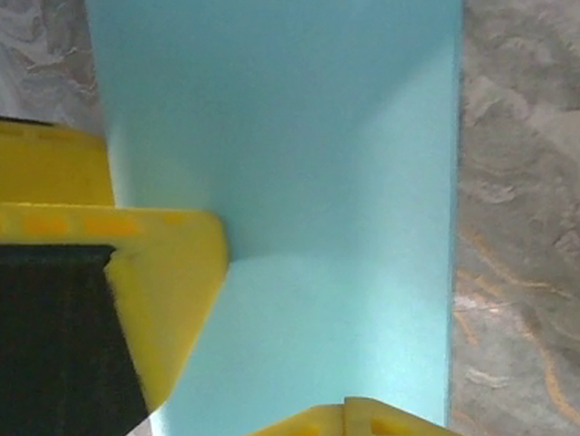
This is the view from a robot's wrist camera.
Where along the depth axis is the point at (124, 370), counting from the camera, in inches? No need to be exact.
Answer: 5
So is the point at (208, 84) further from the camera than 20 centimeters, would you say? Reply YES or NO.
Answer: NO
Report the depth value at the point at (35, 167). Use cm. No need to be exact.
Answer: 17
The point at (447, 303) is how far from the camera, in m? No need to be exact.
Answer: 0.11
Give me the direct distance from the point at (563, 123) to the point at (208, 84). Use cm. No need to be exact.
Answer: 8
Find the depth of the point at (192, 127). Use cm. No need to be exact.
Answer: 15
